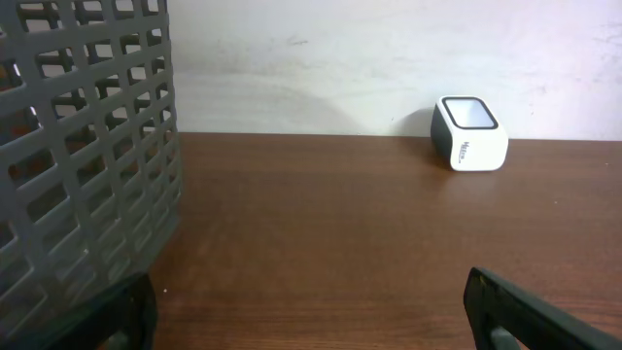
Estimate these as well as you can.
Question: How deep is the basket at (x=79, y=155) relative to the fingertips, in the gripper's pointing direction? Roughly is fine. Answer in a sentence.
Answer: I'd say 106 mm.

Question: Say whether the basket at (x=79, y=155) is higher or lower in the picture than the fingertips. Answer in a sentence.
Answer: In the picture, the basket at (x=79, y=155) appears higher than the fingertips.

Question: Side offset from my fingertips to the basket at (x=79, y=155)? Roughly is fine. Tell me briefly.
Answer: Best guess: 142 mm to the left.

